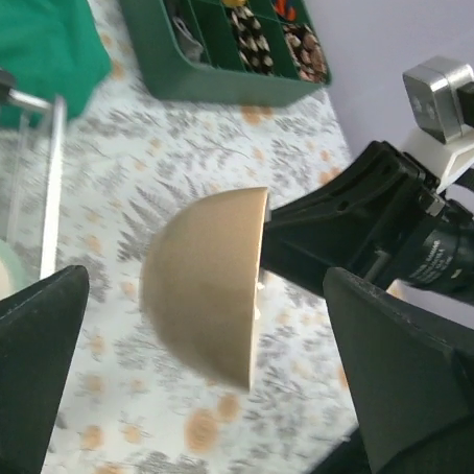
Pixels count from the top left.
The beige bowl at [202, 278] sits 4.4 cm from the gripper's fingertips.
